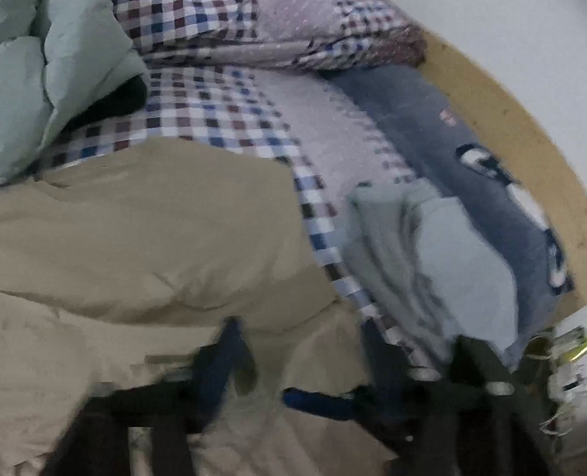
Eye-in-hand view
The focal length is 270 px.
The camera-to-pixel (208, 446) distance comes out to 6.4 inches.
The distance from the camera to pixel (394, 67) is 28.6 inches.
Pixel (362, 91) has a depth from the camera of 28.8 inches.
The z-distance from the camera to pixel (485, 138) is 27.0 inches.
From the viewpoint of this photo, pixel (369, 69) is 28.6 inches away.
